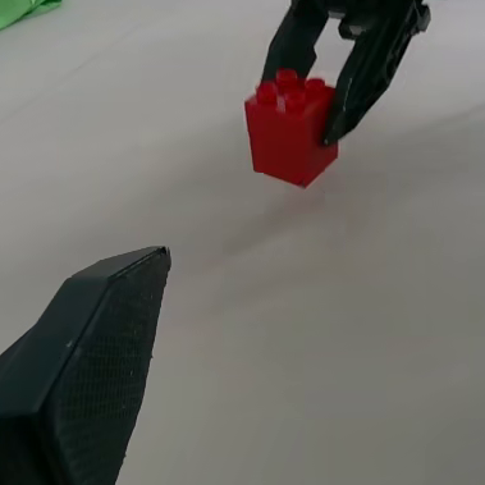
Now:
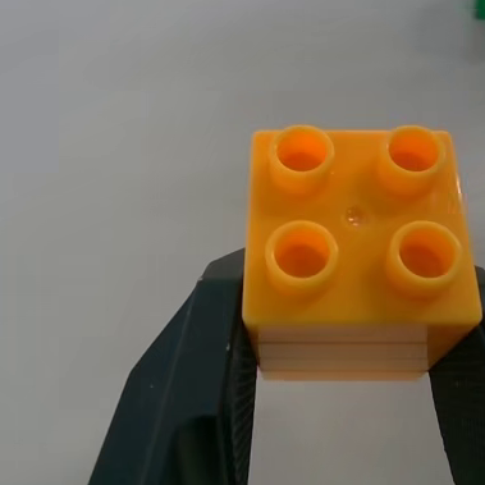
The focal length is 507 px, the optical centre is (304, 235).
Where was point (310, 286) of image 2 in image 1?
moved
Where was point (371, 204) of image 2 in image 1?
moved
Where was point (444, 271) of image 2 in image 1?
moved
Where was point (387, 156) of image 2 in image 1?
moved
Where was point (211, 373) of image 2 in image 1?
on the gripper
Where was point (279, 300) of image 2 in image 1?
moved
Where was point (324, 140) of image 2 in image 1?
moved
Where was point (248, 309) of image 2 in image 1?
moved
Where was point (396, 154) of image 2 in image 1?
moved
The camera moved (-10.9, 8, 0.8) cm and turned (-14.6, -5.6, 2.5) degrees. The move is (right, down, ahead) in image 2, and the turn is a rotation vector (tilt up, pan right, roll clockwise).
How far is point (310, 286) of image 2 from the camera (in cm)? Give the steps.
In image 1: it moved, so can't triangulate
Estimated depth ≈ 6.8 cm
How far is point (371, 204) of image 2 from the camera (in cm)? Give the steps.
In image 1: it moved, so can't triangulate
Estimated depth ≈ 7.7 cm
